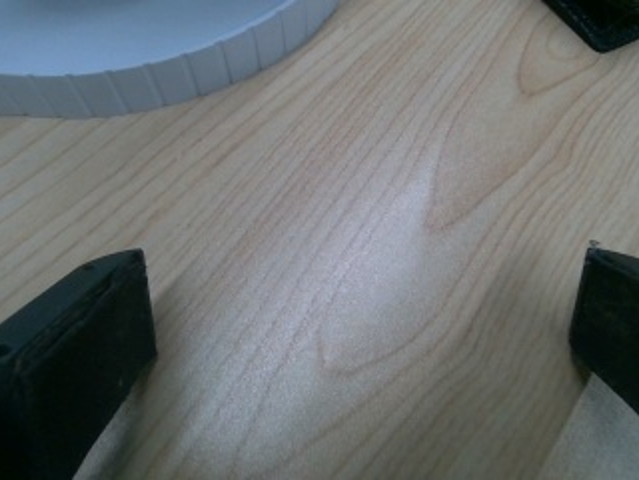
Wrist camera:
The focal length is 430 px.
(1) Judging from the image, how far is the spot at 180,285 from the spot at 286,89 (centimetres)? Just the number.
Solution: 6.5
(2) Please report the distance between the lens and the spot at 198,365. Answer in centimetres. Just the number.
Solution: 9.2
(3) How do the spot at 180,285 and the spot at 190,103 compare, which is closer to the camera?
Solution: spot at 180,285
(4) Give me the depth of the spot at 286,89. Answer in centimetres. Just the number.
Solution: 12.6
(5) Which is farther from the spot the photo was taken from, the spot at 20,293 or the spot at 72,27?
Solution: spot at 72,27
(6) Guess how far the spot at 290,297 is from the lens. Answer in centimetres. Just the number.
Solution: 9.8
